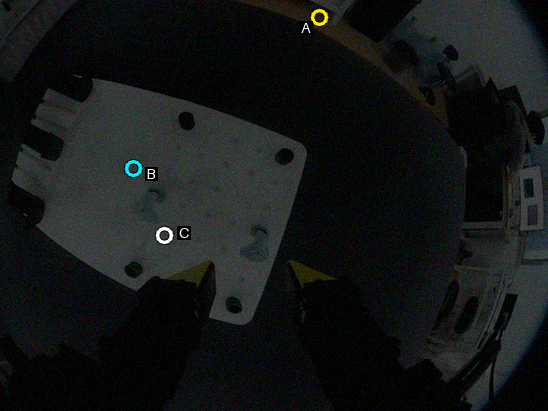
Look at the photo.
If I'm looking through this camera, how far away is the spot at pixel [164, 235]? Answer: 14 cm.
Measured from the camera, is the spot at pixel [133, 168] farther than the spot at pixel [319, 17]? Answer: No
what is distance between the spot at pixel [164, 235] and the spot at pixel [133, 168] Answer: roughly 6 cm
